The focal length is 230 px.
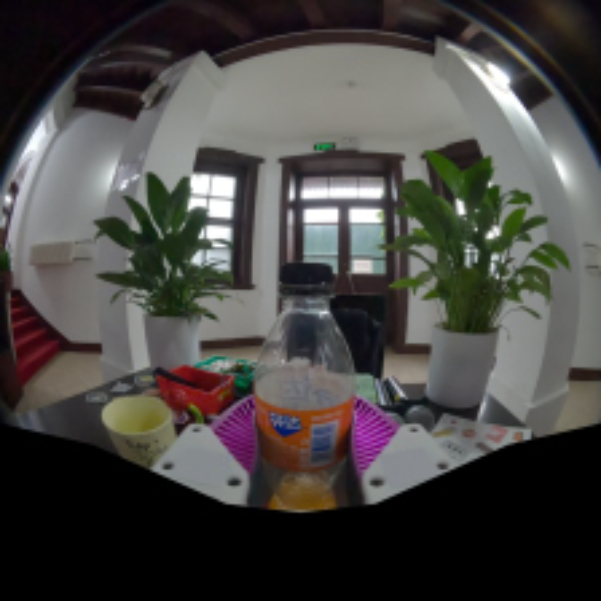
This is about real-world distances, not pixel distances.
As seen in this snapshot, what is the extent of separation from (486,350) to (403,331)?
10.308 feet

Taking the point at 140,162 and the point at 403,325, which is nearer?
the point at 140,162

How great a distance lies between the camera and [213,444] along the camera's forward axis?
0.257 feet

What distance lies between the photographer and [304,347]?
100 millimetres

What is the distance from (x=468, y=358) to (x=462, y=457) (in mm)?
198

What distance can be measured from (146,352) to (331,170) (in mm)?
3629

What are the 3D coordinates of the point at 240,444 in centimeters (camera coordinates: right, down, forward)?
(-2.7, 6.3, 8.5)

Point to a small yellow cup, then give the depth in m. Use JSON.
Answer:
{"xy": [138, 427], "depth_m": 0.210}

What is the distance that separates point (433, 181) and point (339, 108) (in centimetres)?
170.7

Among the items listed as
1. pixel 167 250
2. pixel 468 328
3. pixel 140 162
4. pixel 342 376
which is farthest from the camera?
pixel 140 162

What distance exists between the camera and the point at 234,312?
11.411ft

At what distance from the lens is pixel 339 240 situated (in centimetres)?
351.8

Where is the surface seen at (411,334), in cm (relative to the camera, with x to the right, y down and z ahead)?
(163.4, 51.8, 319.7)

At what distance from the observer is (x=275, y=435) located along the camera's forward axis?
9.8cm

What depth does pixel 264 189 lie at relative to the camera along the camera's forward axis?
3.374 metres

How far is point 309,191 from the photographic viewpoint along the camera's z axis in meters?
3.601

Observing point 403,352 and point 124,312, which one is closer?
point 124,312

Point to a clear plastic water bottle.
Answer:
(307, 398)

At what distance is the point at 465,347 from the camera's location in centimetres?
34.9
